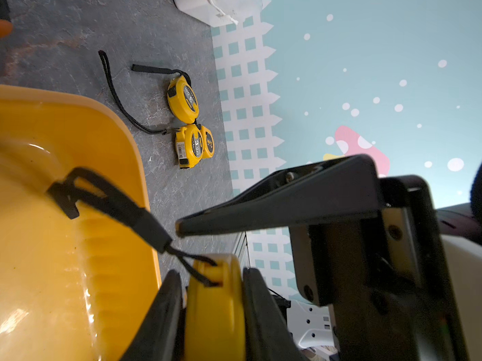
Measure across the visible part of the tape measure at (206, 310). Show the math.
Actual size: about 1.9 cm
Edge pixels: (186, 310), (243, 310)
Size in pixels = 243 - 186 = 57 px
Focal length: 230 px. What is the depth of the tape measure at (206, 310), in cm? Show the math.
Distance = focal length * actual size / size in pixels = 230 * 1.9 / 57 = 7.7 cm
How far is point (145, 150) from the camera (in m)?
0.294
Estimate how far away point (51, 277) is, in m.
0.167
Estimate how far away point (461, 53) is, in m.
0.514
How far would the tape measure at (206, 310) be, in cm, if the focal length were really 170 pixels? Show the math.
Distance = focal length * actual size / size in pixels = 170 * 1.9 / 57 = 5.7 cm
